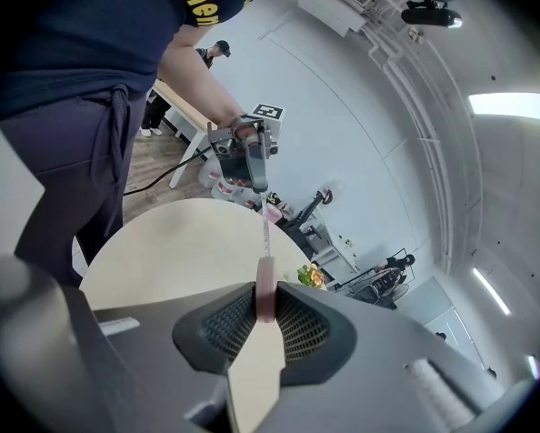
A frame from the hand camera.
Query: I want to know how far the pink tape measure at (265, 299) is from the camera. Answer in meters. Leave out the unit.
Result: 0.093
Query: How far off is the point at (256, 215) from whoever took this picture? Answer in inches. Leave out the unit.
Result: 27.9
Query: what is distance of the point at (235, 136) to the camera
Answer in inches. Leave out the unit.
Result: 9.5
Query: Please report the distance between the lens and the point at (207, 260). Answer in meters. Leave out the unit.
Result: 0.343
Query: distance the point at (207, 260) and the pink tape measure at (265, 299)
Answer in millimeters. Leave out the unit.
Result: 305
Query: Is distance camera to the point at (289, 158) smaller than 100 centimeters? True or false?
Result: false
